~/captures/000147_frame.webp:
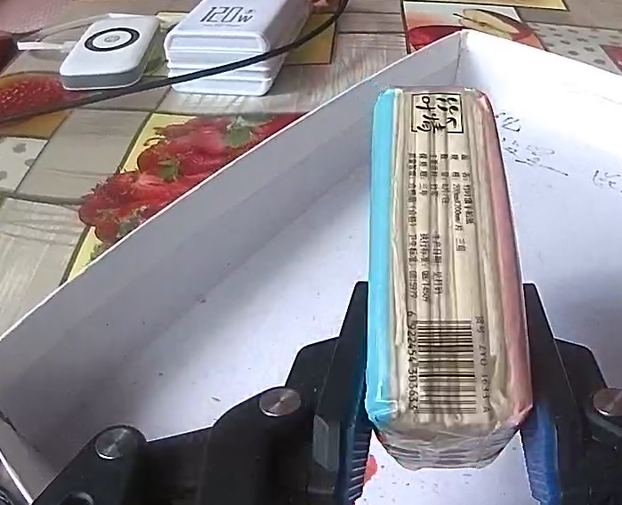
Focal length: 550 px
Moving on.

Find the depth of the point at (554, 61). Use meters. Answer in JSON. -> {"result_m": 0.261}
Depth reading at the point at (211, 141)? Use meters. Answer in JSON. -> {"result_m": 0.289}
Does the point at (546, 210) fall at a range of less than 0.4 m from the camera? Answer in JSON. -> {"result": true}
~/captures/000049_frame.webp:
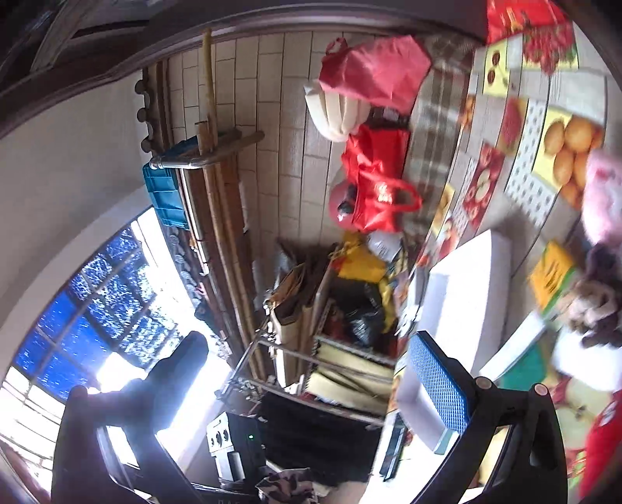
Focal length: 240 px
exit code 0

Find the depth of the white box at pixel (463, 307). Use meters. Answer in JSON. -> {"result_m": 0.344}
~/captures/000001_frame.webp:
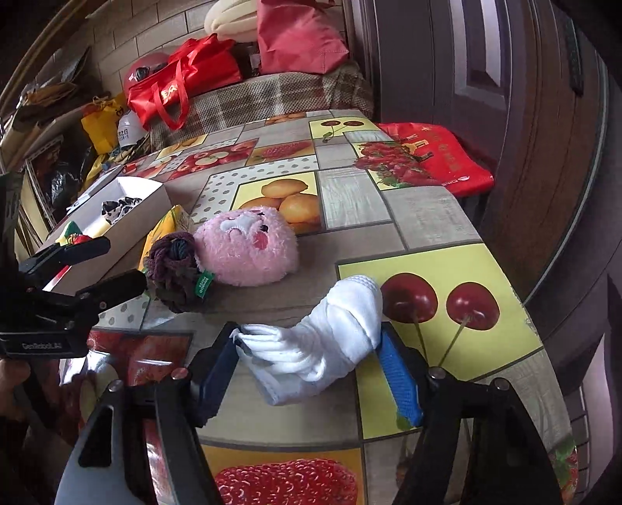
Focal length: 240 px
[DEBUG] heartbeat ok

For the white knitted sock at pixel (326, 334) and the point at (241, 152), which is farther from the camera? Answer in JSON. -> {"result": "point at (241, 152)"}
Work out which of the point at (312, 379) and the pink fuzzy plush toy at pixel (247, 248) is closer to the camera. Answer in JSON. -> {"result": "point at (312, 379)"}
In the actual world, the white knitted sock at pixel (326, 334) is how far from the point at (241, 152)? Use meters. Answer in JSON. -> {"result_m": 0.374}
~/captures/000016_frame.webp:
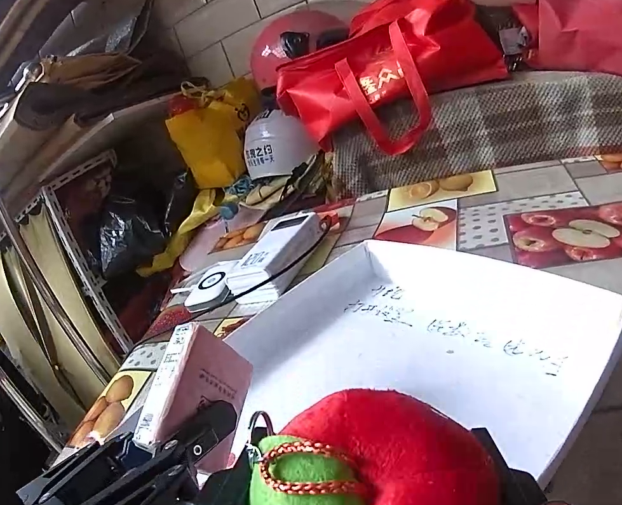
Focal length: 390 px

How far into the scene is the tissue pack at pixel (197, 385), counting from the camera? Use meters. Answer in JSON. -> {"result_m": 0.189}
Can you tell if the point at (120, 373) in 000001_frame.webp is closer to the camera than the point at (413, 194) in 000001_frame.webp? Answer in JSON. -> {"result": true}
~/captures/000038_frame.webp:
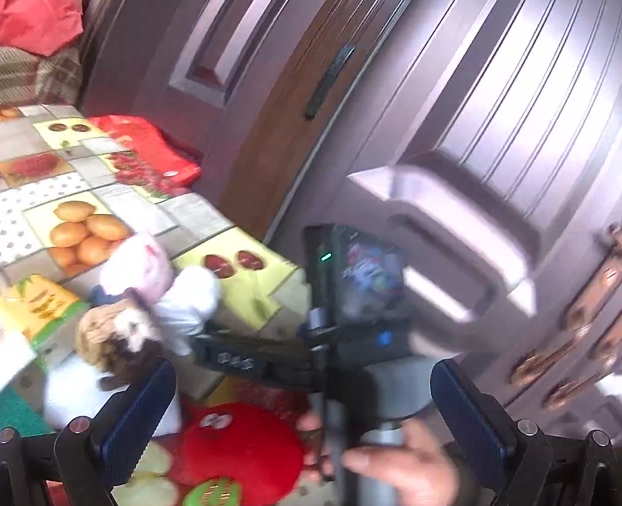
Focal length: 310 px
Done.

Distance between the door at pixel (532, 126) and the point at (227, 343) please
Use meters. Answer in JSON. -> {"result_m": 0.629}
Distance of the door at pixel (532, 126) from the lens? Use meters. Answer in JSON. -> {"result_m": 0.445}
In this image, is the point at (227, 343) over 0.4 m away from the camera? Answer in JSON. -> {"result": false}
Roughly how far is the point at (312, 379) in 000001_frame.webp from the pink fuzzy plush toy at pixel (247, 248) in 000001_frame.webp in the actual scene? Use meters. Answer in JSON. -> {"result_m": 0.085}
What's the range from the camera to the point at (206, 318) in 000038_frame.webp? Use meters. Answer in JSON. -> {"result_m": 0.235}
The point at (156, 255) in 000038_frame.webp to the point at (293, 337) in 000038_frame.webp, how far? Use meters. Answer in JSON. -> {"result_m": 0.152}
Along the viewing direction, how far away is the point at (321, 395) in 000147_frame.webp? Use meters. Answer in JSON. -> {"result_m": 0.086}
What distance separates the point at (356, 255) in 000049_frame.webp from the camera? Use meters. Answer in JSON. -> {"result_m": 1.132}
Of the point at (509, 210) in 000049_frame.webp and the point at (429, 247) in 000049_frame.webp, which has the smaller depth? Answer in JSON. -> {"result": "point at (509, 210) in 000049_frame.webp"}
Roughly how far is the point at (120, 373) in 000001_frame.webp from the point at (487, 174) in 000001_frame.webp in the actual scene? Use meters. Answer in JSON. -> {"result_m": 0.655}
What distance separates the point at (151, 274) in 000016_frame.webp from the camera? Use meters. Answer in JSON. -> {"result_m": 1.178}
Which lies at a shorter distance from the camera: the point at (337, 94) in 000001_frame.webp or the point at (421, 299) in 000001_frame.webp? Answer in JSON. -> {"result": "point at (421, 299) in 000001_frame.webp"}
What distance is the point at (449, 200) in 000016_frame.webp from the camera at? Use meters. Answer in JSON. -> {"result_m": 0.496}
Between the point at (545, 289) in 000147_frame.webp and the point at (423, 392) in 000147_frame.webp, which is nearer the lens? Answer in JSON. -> {"result": "point at (423, 392) in 000147_frame.webp"}
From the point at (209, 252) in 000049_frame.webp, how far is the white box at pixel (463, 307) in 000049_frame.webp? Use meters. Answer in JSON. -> {"result_m": 1.113}
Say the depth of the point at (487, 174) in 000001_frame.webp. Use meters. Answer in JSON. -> {"result_m": 0.390}
